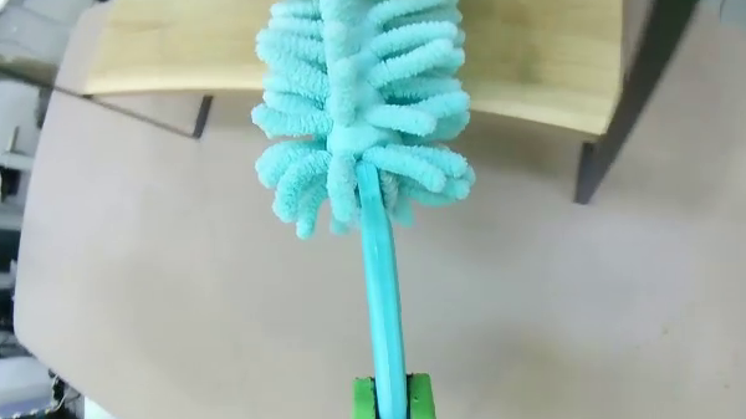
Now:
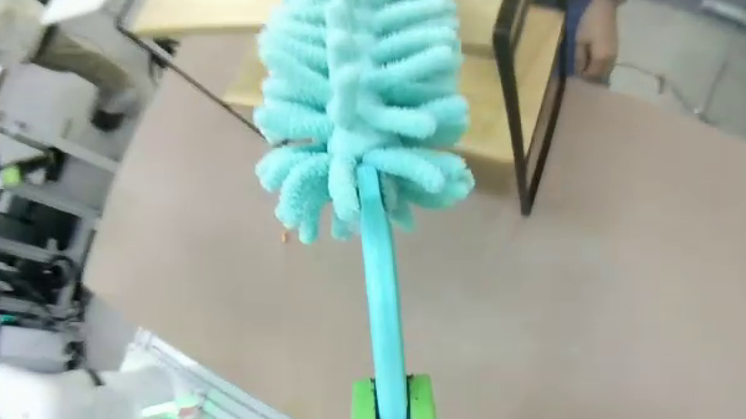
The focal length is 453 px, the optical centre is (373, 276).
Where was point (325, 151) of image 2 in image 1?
moved
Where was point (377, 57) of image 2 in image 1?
moved
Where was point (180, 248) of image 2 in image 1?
[94, 289]
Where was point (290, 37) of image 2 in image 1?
moved
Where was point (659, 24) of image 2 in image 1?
out of view
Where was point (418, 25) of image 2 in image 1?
moved
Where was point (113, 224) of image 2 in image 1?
[29, 263]
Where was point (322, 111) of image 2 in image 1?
moved
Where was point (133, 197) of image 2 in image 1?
[42, 227]
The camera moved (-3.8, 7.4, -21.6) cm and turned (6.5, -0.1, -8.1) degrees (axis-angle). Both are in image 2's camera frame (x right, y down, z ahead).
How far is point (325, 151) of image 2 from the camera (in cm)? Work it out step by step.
Match in image 1: it moved, so can't triangulate
Estimated depth ≈ 15.4 cm
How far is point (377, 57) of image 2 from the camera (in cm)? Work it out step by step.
Match in image 1: it moved, so can't triangulate
Estimated depth ≈ 14.5 cm
